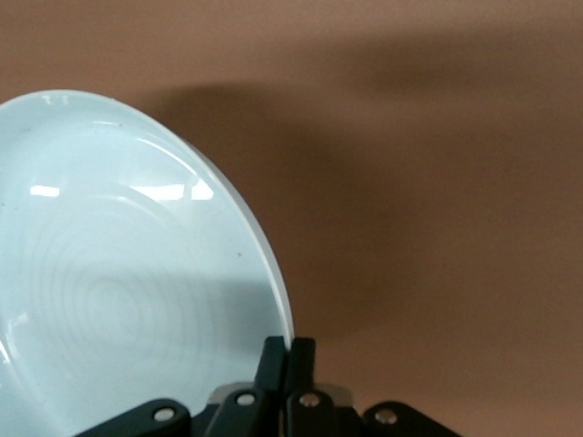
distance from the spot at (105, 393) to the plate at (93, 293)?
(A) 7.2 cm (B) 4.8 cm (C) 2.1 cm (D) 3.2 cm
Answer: B
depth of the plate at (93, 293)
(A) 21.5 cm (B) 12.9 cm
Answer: A
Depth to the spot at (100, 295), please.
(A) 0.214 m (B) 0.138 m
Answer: A
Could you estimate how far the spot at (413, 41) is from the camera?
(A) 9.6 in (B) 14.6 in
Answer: A
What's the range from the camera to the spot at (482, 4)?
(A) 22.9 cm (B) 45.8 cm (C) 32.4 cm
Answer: A
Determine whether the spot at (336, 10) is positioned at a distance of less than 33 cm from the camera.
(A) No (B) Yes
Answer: B
